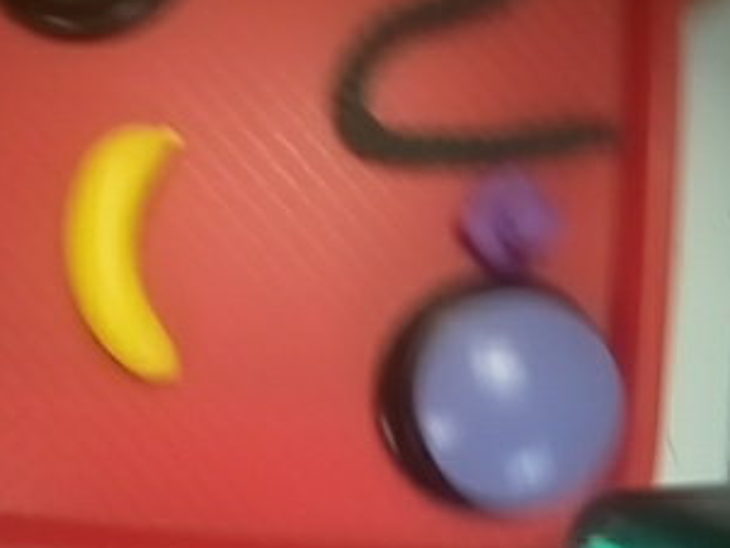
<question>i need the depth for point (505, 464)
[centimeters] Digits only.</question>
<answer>26.3</answer>
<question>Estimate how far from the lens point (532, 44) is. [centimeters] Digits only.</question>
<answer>30.6</answer>
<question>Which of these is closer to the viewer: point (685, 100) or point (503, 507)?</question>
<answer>point (503, 507)</answer>
